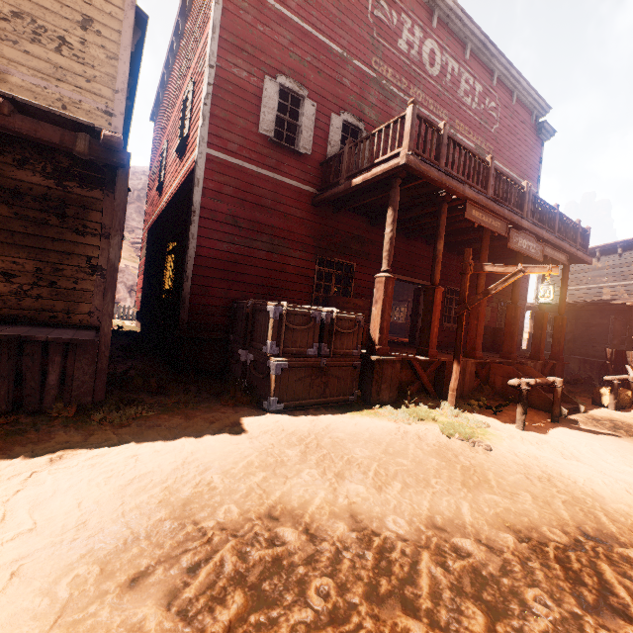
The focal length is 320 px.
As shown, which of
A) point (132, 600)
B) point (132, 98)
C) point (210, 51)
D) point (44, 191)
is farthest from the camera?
point (132, 98)

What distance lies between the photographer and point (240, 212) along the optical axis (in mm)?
7484

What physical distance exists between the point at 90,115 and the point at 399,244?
27.7 ft

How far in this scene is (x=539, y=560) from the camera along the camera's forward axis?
2406 mm

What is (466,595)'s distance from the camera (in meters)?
2.01

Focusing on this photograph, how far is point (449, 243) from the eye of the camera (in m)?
11.5

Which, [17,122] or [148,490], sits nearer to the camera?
[148,490]

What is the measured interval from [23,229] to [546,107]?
20.6 meters

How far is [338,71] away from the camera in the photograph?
28.8ft

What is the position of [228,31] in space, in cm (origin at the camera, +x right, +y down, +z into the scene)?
(-196, -639, 709)

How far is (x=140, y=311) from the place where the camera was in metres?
13.9

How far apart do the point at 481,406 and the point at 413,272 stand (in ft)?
18.0

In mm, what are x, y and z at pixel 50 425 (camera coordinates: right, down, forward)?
(-3173, 1306, 3781)

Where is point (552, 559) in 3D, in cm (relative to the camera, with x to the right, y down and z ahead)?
(181, 186, 242)

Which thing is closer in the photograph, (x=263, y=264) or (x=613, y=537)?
(x=613, y=537)

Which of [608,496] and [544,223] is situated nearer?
[608,496]

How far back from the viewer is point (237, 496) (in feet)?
9.16

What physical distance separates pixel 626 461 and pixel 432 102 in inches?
454

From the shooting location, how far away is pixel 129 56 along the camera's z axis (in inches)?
235

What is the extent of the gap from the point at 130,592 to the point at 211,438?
217cm

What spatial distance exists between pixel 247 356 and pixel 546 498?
4620 millimetres

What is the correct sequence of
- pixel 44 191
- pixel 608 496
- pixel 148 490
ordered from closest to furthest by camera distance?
pixel 148 490
pixel 608 496
pixel 44 191

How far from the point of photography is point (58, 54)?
17.9ft
